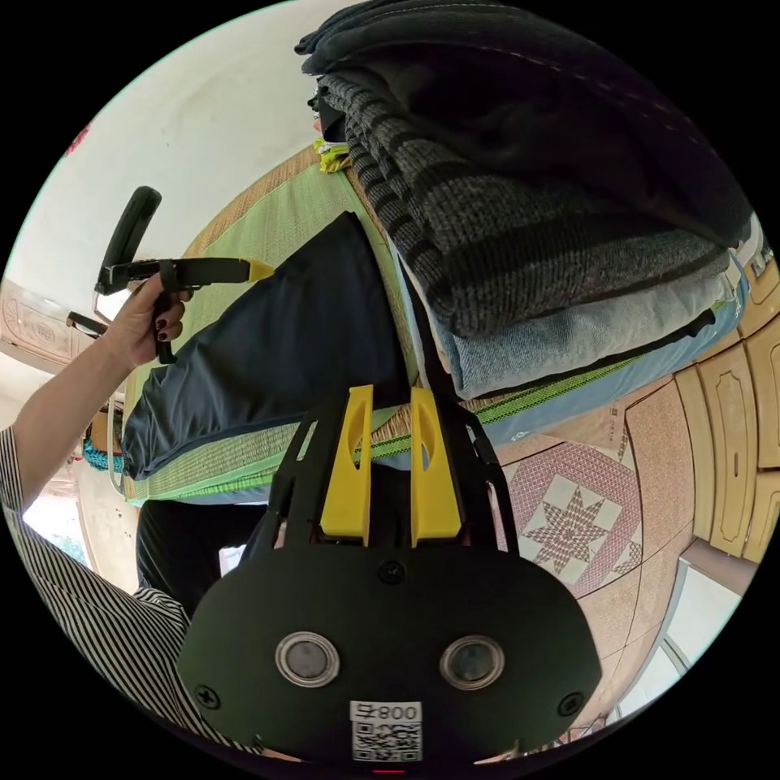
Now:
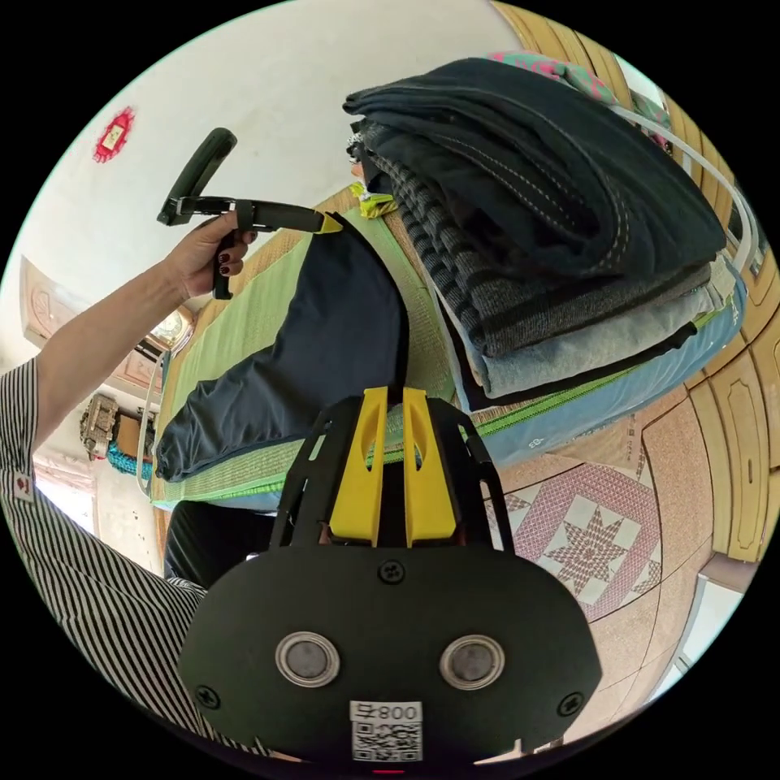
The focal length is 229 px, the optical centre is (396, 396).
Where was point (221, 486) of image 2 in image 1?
[177, 485]
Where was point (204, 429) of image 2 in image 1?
[158, 422]
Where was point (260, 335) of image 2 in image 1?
[206, 315]
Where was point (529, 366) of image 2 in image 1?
[528, 350]
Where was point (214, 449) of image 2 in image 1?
[167, 444]
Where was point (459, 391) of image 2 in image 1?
[421, 374]
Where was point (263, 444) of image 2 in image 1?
[206, 439]
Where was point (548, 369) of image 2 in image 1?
[557, 355]
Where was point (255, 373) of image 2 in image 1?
[199, 356]
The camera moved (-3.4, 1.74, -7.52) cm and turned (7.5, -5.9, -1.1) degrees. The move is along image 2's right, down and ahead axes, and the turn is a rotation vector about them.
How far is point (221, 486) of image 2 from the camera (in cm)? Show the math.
Match in image 1: (177, 485)
Lens distortion: too large to triangulate
Depth by eye ≈ 47.5 cm
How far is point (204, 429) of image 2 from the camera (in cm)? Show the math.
Match in image 1: (158, 422)
Lens distortion: too large to triangulate
Depth by eye ≈ 58.2 cm
